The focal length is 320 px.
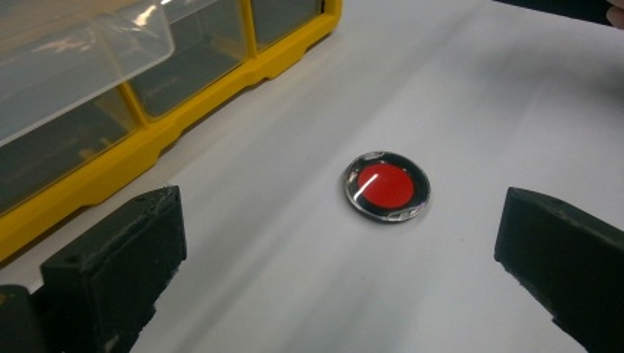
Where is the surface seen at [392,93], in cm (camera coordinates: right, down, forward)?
(7.9, -8.2, 31.5)

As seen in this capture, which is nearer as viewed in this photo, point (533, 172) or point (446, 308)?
point (446, 308)

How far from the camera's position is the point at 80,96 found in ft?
0.375

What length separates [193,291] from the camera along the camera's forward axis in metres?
0.193

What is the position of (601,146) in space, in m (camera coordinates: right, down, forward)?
(0.247, -0.026, 0.271)

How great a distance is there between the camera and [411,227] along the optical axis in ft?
0.728

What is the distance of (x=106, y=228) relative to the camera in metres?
0.065

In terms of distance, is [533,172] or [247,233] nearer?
[247,233]

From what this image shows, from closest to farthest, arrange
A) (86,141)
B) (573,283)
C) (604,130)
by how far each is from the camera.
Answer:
(573,283)
(86,141)
(604,130)

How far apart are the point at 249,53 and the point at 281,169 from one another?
0.412ft

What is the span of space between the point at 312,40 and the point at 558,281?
0.335m

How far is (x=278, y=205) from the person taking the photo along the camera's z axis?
23.3 centimetres

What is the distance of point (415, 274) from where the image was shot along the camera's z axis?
0.201 m

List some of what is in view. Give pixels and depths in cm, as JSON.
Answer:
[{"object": "disc", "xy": [386, 186], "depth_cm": 23.2}]

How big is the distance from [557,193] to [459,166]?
2.84 inches

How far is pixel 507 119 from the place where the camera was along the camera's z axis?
0.957 ft

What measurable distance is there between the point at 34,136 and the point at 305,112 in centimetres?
19.5

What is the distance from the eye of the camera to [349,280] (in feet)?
0.652
